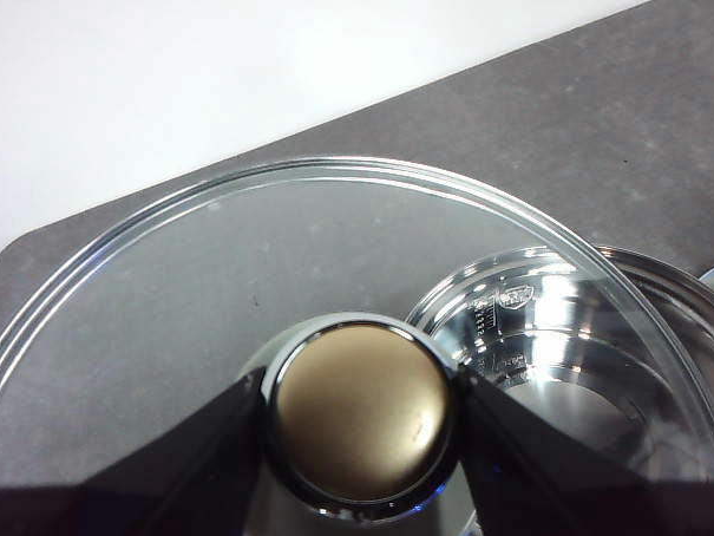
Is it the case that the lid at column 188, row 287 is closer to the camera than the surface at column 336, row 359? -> No.
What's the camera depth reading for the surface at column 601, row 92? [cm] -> About 73.2 centimetres.
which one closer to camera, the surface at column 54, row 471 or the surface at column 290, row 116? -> The surface at column 54, row 471.
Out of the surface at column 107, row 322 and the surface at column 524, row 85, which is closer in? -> The surface at column 107, row 322.
